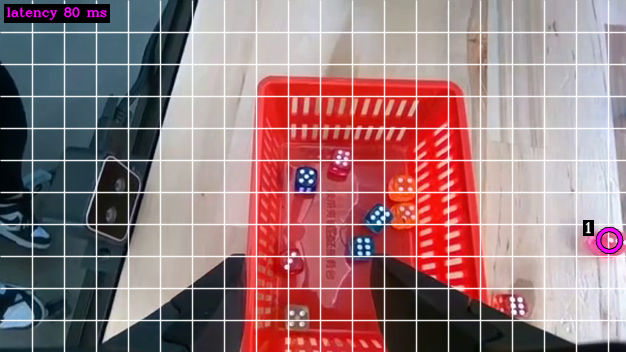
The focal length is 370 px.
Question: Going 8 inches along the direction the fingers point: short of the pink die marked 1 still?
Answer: no

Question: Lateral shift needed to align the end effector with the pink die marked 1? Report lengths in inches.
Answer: right 7.6 inches

